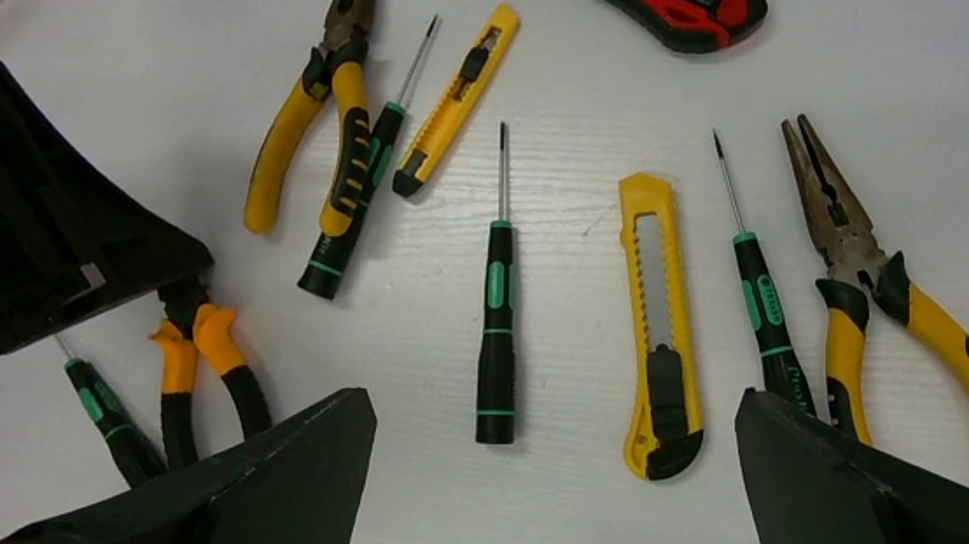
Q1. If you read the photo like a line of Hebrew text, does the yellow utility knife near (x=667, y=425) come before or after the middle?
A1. Before.

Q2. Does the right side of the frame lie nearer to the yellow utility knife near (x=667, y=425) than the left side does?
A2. Yes.

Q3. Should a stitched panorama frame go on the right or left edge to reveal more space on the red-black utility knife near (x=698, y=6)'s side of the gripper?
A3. Right.

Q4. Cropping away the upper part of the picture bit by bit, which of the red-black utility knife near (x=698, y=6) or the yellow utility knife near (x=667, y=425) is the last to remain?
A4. The yellow utility knife.

